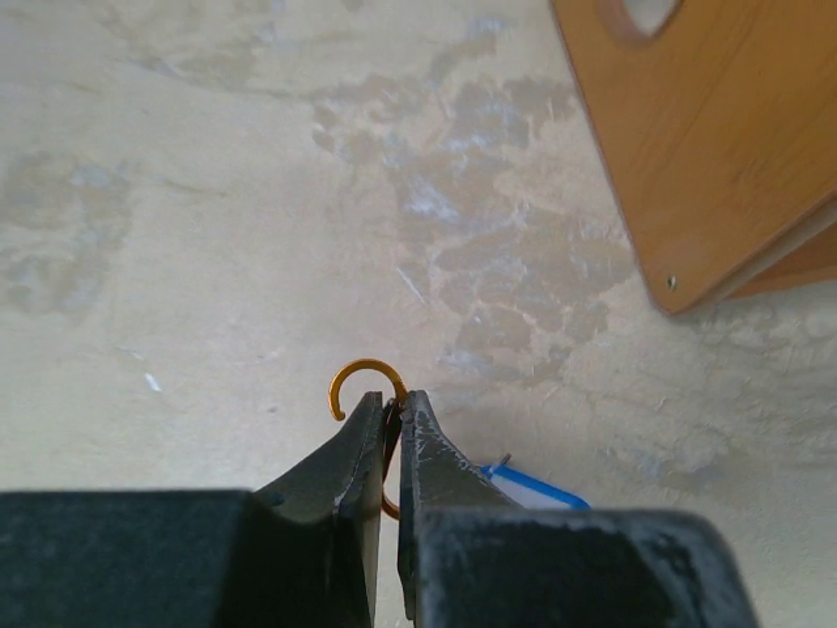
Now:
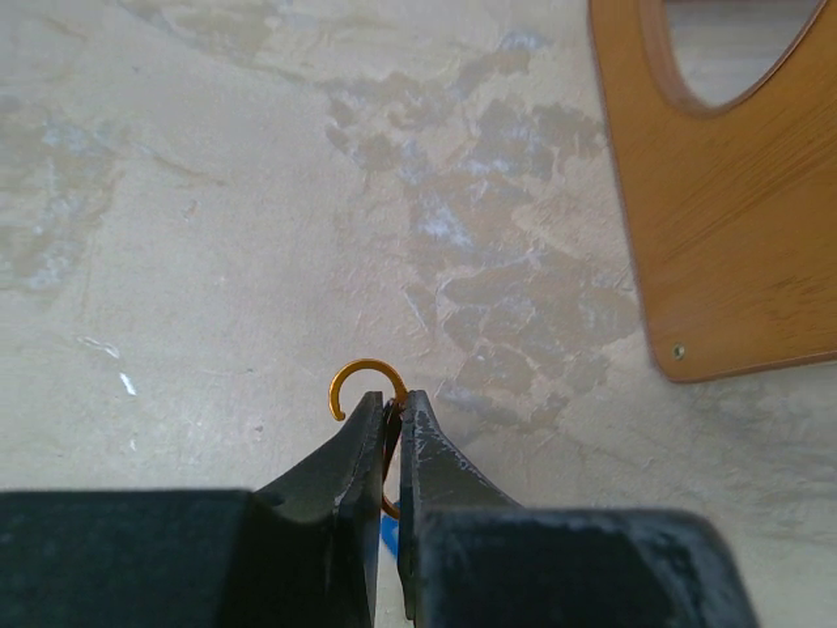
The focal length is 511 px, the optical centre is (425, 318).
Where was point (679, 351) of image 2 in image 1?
[671, 281]
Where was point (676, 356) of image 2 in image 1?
[670, 287]
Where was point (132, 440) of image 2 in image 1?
[159, 432]
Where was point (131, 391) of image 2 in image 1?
[156, 388]
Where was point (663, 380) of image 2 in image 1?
[667, 319]
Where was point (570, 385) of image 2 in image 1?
[570, 335]
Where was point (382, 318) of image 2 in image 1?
[379, 294]
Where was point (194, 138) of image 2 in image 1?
[197, 159]
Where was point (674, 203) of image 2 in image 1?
[640, 136]
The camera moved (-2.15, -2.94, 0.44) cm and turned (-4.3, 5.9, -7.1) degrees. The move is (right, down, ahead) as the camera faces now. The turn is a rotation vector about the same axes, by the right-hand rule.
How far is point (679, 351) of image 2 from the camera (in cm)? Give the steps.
Match in image 1: (671, 281)
Lens distortion: small
With the camera's turn undone = (671, 281) rotated by (4.3, -5.9, 7.1) degrees = (615, 271)
Shift in y = 271 - 351 = -80 px
Pixels from centre = 271 - 318 = -47 px
Depth = (focal length * move down - pixels from centre * move ahead) / shift = (511 * (-2.94) - (-47) * 0.44) / (-80) = (-1502.34 - (-20.68)) / (-80) = -1481.66 / (-80) = 18.5 cm
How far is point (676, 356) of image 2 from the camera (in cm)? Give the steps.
Match in image 1: (670, 287)
Lens distortion: small
With the camera's turn undone = (670, 287) rotated by (4.3, -5.9, 7.1) degrees = (613, 277)
Shift in y = 277 - 356 = -79 px
Pixels from centre = 277 - 318 = -41 px
Depth = (focal length * move down - pixels from centre * move ahead) / shift = (511 * (-2.94) - (-41) * 0.44) / (-79) = (-1502.34 - (-18.04)) / (-79) = -1484.3 / (-79) = 18.8 cm
